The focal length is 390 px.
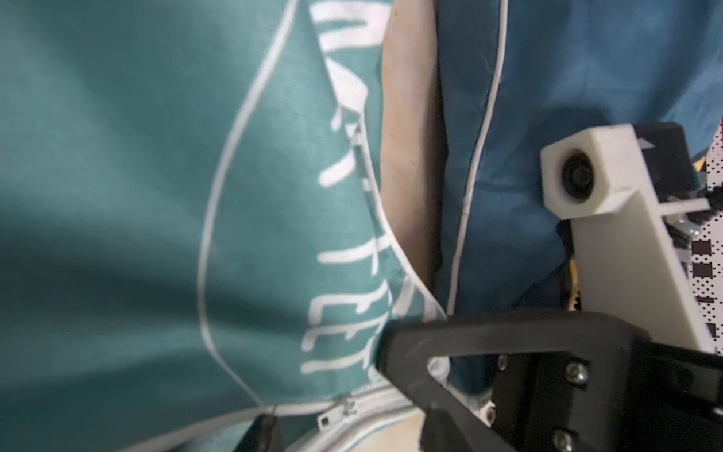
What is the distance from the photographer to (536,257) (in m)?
0.198

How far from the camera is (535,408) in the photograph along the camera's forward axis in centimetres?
14.5

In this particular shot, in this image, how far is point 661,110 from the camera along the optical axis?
0.632 ft

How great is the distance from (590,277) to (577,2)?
0.116 m

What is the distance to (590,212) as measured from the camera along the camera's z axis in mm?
164

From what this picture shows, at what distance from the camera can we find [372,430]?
138 mm

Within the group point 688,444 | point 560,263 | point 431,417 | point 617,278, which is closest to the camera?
point 431,417

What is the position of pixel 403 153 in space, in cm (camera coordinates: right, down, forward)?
(2.0, -3.3, 18.7)

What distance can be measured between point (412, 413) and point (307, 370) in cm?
5.7

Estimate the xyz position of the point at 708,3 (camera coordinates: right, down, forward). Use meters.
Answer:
(0.164, -0.099, 0.186)

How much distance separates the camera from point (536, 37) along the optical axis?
181mm

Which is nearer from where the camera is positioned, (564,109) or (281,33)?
(281,33)

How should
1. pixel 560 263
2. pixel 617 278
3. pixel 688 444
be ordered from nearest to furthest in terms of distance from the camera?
pixel 688 444 < pixel 617 278 < pixel 560 263

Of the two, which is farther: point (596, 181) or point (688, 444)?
point (596, 181)

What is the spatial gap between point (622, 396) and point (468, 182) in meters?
0.099

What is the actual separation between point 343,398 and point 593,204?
12.2 centimetres

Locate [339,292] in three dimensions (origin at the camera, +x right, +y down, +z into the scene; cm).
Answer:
(-0.6, 1.7, 11.0)

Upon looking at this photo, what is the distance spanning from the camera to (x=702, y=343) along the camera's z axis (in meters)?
0.139

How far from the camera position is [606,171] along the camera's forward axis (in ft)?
0.504

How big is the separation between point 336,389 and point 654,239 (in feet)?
0.422

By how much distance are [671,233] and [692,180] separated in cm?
2.1

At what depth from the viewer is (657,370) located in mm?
131

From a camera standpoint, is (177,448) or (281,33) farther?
(177,448)
